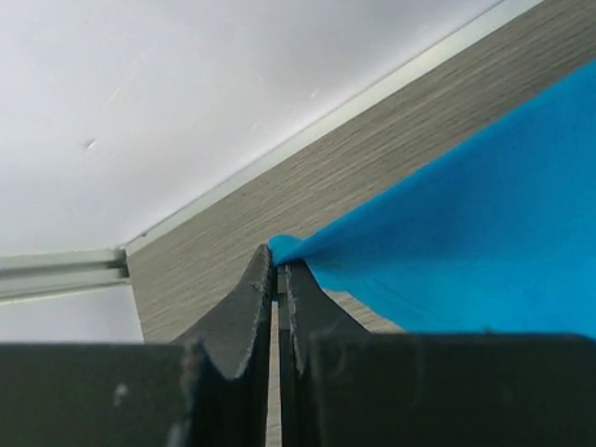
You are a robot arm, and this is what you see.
Of the pair the spot at <58, 181> and the spot at <49, 17>, the one farther out is the spot at <58, 181>.
The estimated depth of the spot at <124, 233> from the camera is 17.0 in.
Between the spot at <167, 133> and the spot at <582, 225>, the nearer to the camera turns out to be the spot at <582, 225>.
The image puts the spot at <294, 191> at a depth of 12.5 in.
The distance between the lens and the spot at <570, 204> is 7.0 in.
